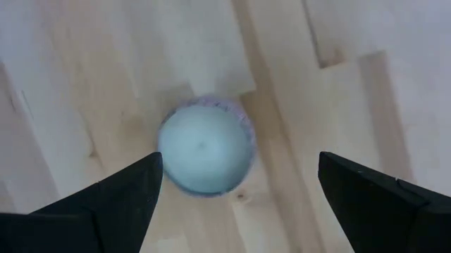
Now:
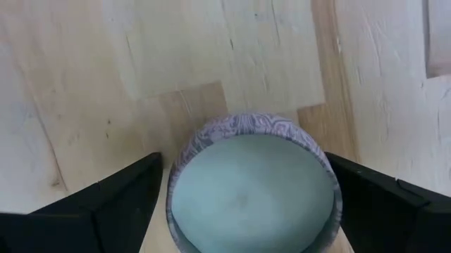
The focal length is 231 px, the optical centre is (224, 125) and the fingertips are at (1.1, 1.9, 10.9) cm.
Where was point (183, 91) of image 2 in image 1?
[167, 90]
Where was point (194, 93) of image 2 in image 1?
[174, 90]
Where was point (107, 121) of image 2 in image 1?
[121, 113]
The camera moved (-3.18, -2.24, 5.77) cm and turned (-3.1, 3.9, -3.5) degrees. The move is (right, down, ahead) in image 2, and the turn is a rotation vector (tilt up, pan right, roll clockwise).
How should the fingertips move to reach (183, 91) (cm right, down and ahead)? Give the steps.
Same point in image 1: (167, 90)
Lens distortion: small
Without the rotation = (167, 90) rotated by (3.1, -3.9, 3.5) degrees = (152, 72)
Shift in x = 152 - 183 = -31 px
Pixels from centre = 152 - 224 = -72 px
Depth = (focal length * move right - pixels from centre * move ahead) / shift = (231 * (-3.18) - (-72) * 5.77) / (-31) = (-734.58 - (-415.44)) / (-31) = -319.14 / (-31) = 10.3 cm
Right of the camera = (x - centre x) * depth / focal length = (183 - 224) * 10.3 / 231 = -1.8 cm
Down from the camera = (y - centre y) * depth / focal length = (91 - 125) * 10.3 / 231 = -1.5 cm
From the fingertips = (right, down, depth) - fingertips = (-1.8, -1.5, 10.3) - (1.1, 1.9, 10.9) = (-2.9, -3.4, -0.6) cm
Between the fingers? no
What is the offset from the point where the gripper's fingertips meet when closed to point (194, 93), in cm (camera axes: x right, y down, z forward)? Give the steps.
Same point in image 1: (174, 90)
Lens distortion: small
Without the rotation = (174, 90) rotated by (3.1, -3.9, 3.5) degrees = (159, 73)
Shift in x = 159 - 194 = -35 px
Pixels from centre = 159 - 224 = -65 px
Depth = (focal length * move right - pixels from centre * move ahead) / shift = (231 * (-3.18) - (-65) * 5.77) / (-35) = (-734.58 - (-375.05)) / (-35) = -359.53 / (-35) = 10.3 cm
Right of the camera = (x - centre x) * depth / focal length = (194 - 224) * 10.3 / 231 = -1.3 cm
Down from the camera = (y - centre y) * depth / focal length = (93 - 125) * 10.3 / 231 = -1.4 cm
From the fingertips = (right, down, depth) - fingertips = (-1.3, -1.4, 10.3) - (1.1, 1.9, 10.9) = (-2.4, -3.3, -0.6) cm
Between the fingers? no
